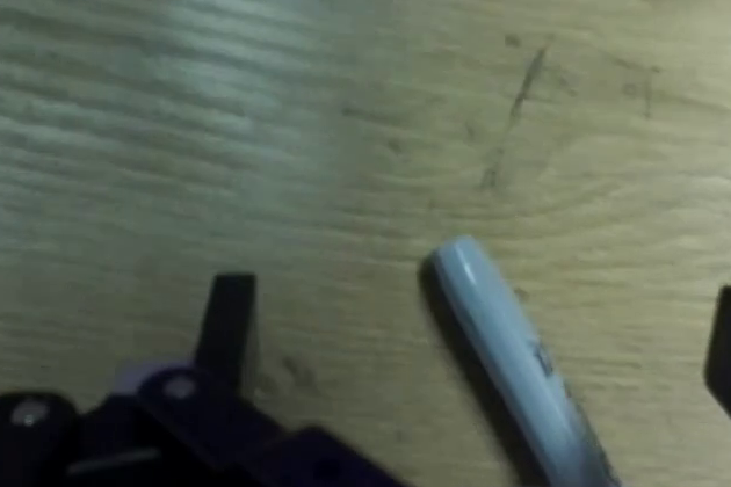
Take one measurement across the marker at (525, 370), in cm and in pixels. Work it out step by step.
Actual span ≈ 1.4 cm
Opposite edges: (497, 387), (550, 357)
Span in pixels = √((550 − 497)² + (387 − 357)²) = 61 px
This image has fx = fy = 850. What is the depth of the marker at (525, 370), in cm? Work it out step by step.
Depth = focal length × actual span / span in pixels = 850 × 1.4 / 61 = 19.5 cm
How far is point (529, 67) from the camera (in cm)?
22.9
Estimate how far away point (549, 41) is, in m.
0.232
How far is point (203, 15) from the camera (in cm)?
21.0
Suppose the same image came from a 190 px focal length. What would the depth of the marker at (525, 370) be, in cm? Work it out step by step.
Depth = focal length × actual span / span in pixels = 190 × 1.4 / 61 = 4.4 cm
